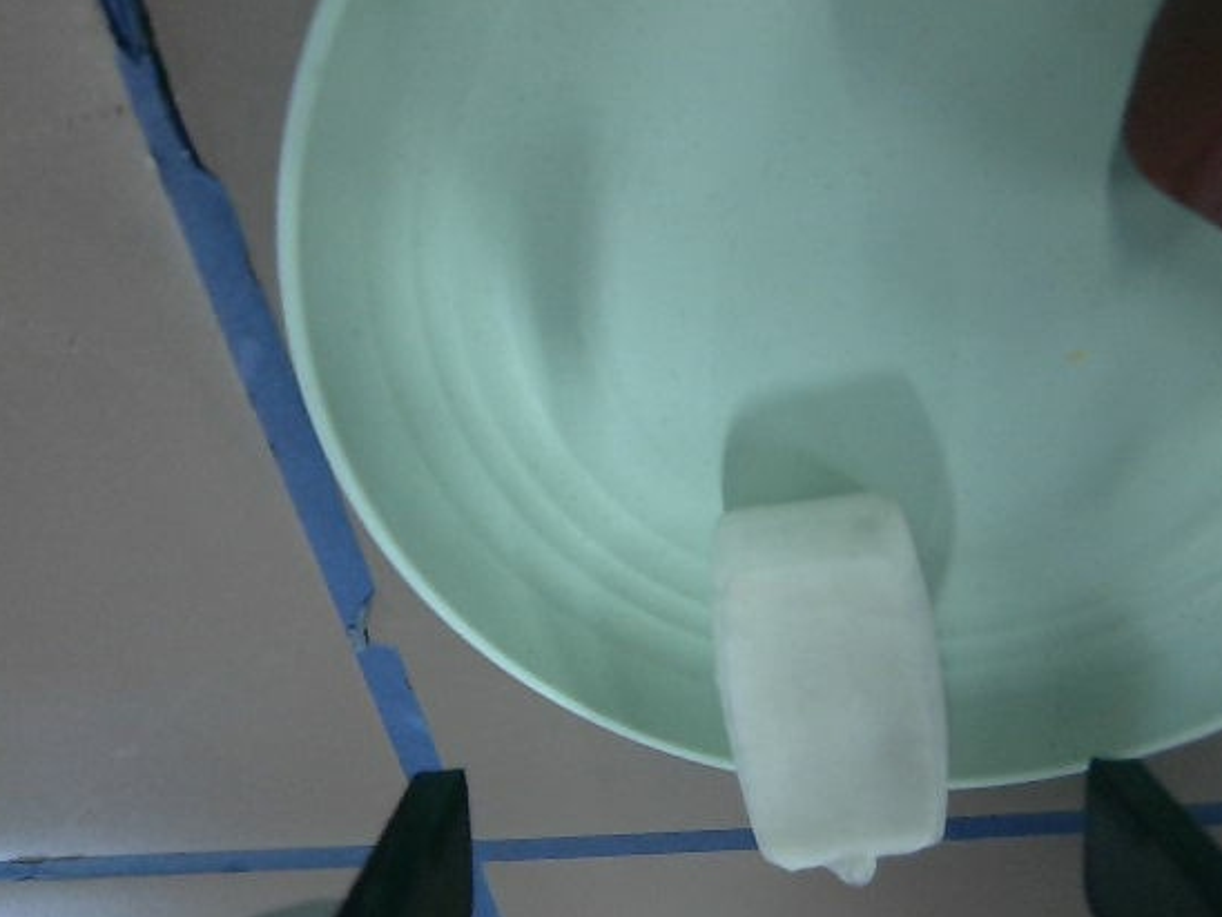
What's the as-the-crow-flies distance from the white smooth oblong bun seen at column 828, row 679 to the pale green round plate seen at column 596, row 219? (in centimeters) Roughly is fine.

8 cm

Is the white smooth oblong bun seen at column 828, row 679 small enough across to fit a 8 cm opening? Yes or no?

Yes

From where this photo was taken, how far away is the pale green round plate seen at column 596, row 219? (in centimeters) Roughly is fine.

15 cm

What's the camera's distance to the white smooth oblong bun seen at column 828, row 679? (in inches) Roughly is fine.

7 in

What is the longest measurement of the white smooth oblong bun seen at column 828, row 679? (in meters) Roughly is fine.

0.07 m

